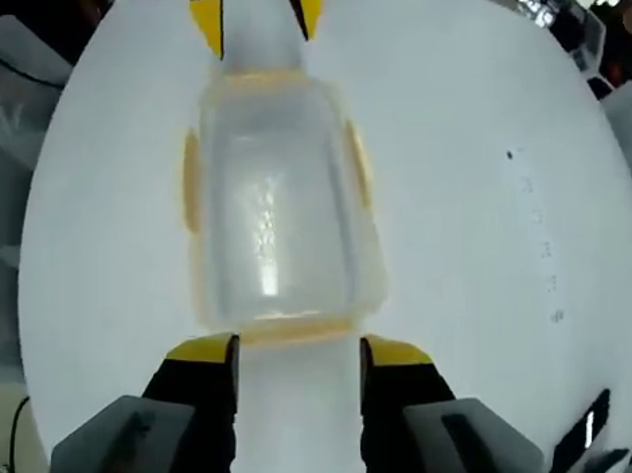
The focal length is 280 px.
[request] Of pixel x=416, y=156 and pixel x=416, y=26, which lies nearer to the camera?
[reply] Pixel x=416, y=156.
[request] Of pixel x=404, y=2 and pixel x=116, y=238, which lies nearer to the camera?
[reply] Pixel x=116, y=238.
[request] Check whether the distance from the camera to pixel x=241, y=290 exceeds 0.1 meters. True or false?
[reply] True.
